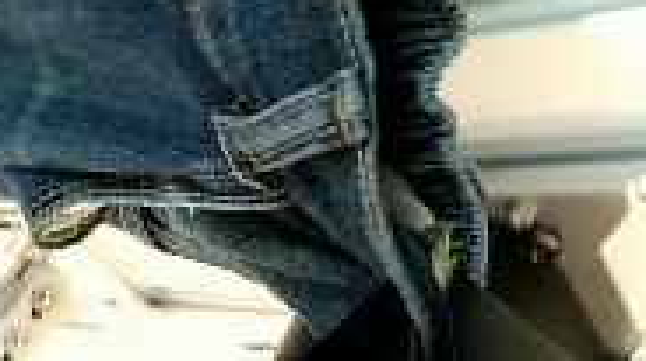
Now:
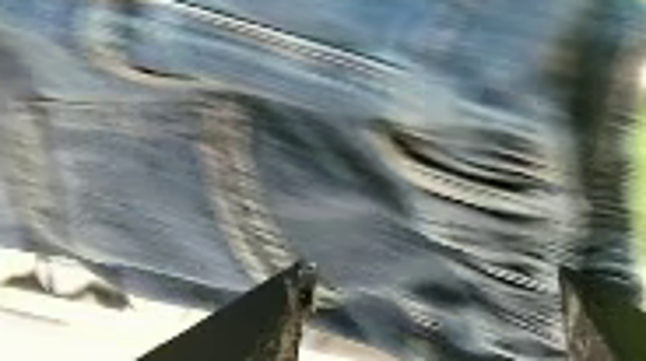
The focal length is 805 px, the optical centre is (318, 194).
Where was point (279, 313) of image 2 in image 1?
on the gripper
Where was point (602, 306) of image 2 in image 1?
on the gripper
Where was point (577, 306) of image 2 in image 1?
on the gripper
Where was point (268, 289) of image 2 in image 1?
on the gripper
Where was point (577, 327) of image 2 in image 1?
on the gripper
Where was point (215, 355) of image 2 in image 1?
on the gripper
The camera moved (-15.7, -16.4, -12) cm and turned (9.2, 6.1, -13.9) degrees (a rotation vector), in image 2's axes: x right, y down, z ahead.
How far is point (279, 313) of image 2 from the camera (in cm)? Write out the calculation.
Match in image 1: it moves with the camera, so can't triangulate
Depth by eye ≈ 13.8 cm
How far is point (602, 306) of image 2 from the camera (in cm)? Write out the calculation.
Match in image 1: it moves with the camera, so can't triangulate
Depth by eye ≈ 14.3 cm
